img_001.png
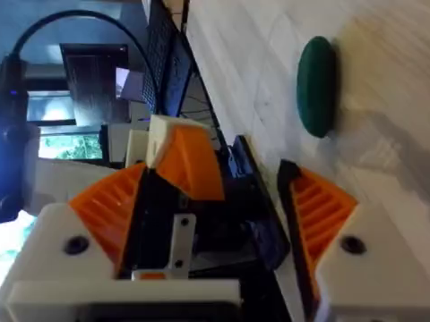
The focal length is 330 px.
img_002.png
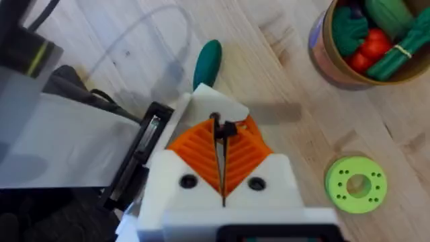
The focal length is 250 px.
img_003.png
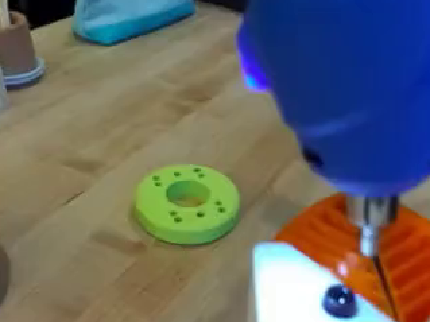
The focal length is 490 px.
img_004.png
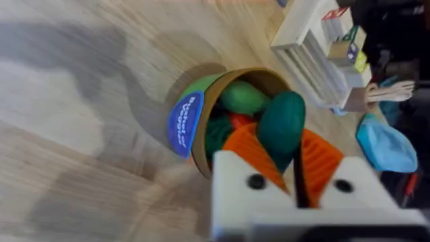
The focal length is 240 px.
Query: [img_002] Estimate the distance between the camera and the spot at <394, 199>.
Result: The depth is 39.4 cm.
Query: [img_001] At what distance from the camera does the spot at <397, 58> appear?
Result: Its depth is about 23.4 cm.
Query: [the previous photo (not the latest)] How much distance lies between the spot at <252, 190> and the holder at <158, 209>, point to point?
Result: Best guess: 10.1 cm.
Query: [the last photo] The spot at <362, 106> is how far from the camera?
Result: It's about 47.0 cm away.
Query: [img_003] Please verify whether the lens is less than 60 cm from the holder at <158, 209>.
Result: yes
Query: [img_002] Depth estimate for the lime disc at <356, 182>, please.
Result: I'd say 39.2 cm.
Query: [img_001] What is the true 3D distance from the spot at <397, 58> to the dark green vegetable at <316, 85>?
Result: My estimate is 6.8 cm.
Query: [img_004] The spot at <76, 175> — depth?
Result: Roughly 24.8 cm from the viewpoint.
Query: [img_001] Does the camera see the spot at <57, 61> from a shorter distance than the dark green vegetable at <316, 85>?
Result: no
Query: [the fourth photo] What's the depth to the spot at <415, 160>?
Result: That's 60.5 cm.
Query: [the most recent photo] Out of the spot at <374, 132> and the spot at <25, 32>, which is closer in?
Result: the spot at <25, 32>
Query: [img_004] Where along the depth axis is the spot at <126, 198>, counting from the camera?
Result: Around 28.4 cm.
